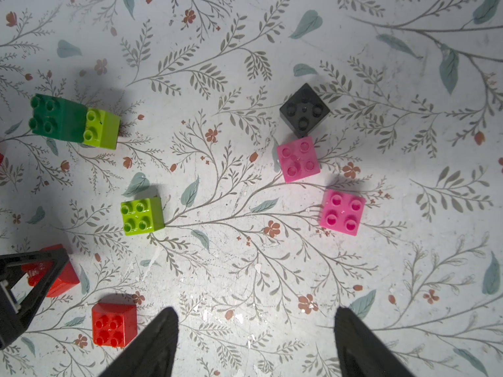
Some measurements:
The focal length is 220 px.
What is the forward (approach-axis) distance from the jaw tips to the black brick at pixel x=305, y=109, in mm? 139 millimeters
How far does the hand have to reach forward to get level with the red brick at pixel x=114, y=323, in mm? 81 millimeters
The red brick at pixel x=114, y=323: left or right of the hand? Left
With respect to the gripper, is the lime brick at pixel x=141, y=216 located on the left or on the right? Left
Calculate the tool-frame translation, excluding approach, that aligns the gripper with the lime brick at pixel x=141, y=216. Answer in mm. 115 millimeters to the left / 27 millimeters down
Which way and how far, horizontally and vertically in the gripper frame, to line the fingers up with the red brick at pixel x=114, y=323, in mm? 145 millimeters to the left / 119 millimeters down
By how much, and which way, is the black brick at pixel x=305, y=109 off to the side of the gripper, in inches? 1.5 inches to the right
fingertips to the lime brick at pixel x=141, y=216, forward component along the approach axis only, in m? 0.121 meters
